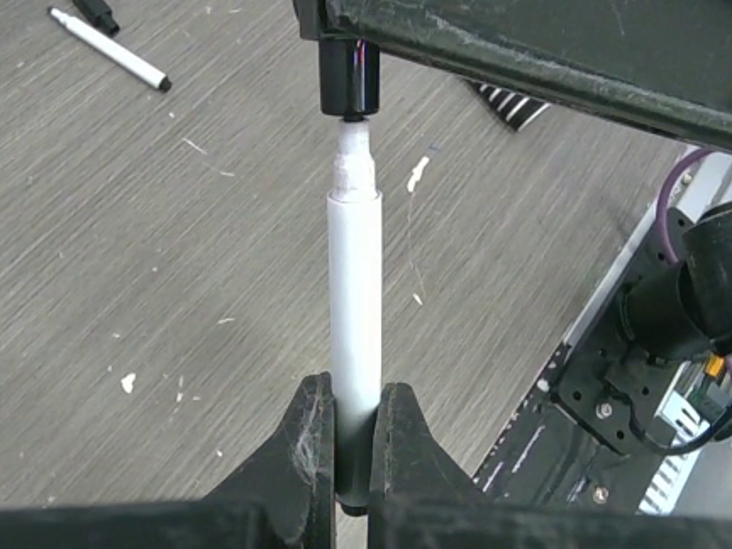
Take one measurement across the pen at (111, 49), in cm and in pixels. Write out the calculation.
Physical size ≈ 8.6 cm
Endpoints: (49, 10), (170, 87)
Size in pixels = √((170 - 49)² + (87 - 10)²) = 143 px
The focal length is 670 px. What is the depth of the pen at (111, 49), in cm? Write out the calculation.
Depth = focal length × physical size / size in pixels = 670 × 8.6 / 143 = 40.3 cm
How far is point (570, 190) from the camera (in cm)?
50.0
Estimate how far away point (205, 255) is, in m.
0.396
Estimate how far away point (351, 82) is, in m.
0.090
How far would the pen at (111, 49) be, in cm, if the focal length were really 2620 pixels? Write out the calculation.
Depth = focal length × physical size / size in pixels = 2620 × 8.6 / 143 = 157.6 cm
